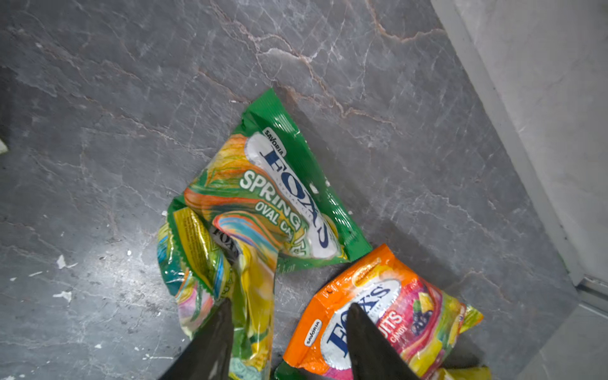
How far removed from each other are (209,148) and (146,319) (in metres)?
0.139

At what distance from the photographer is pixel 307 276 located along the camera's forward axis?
199 mm

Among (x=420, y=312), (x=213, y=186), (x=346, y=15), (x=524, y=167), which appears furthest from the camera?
(x=524, y=167)

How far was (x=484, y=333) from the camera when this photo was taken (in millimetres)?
271

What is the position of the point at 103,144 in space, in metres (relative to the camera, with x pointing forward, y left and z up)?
(0.143, 0.127, 0.029)

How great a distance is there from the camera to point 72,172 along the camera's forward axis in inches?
5.60

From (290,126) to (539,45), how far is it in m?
0.215

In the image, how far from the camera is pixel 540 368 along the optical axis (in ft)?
1.078

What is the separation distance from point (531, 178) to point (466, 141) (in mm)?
107

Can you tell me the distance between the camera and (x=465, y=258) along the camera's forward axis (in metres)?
0.238

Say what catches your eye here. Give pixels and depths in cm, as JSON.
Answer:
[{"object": "crumpled green Spring Tea pouch", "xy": [263, 197], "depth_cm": 13.4}, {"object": "bench", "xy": [98, 131], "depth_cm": 14.1}, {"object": "orange pouch", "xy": [378, 306], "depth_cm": 19.7}]

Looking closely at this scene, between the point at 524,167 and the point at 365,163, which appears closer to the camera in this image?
the point at 365,163

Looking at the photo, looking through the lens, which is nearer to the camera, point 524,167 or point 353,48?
point 353,48

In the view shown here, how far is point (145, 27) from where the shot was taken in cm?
13.7

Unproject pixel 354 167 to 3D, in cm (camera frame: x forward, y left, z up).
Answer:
(18.7, -5.6, 1.9)

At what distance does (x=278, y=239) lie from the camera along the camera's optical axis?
0.135 m

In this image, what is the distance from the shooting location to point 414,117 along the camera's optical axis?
19.1 centimetres

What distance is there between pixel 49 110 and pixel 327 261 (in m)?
0.208
